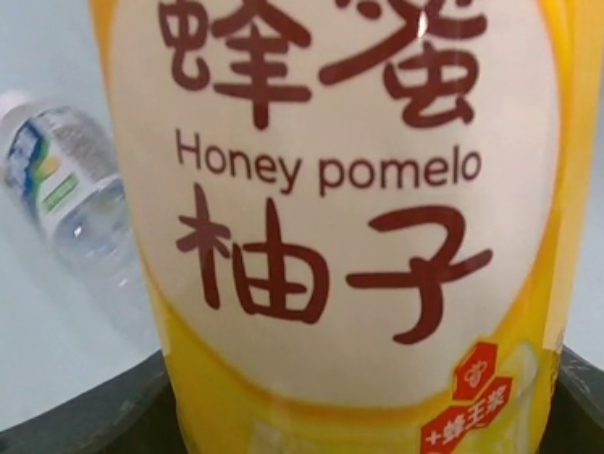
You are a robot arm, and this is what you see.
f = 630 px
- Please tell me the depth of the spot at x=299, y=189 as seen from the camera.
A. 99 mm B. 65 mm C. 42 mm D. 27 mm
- B.
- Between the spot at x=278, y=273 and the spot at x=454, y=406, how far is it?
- 28 mm.
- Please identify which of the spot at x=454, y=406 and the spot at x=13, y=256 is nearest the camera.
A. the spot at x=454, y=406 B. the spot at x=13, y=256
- A.
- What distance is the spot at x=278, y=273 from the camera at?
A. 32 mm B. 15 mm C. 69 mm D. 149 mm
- C.
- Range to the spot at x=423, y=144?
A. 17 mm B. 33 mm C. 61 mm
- C.
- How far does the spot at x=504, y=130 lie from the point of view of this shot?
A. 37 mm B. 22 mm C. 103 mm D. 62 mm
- D.
